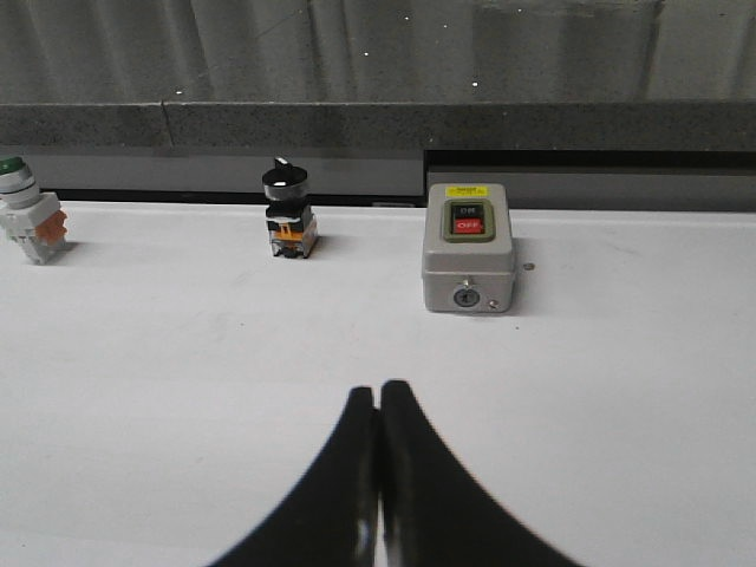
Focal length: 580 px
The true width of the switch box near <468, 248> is 2.2 in.
